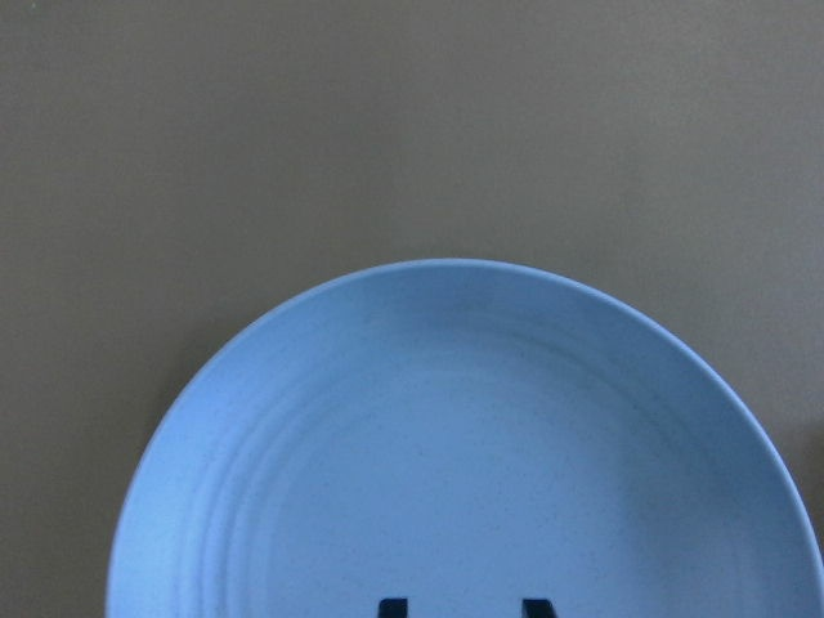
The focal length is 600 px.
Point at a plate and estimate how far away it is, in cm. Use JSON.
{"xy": [465, 438], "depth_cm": 21.6}
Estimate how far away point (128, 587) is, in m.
0.198
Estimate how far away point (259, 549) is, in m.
0.216
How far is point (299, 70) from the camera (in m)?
0.249
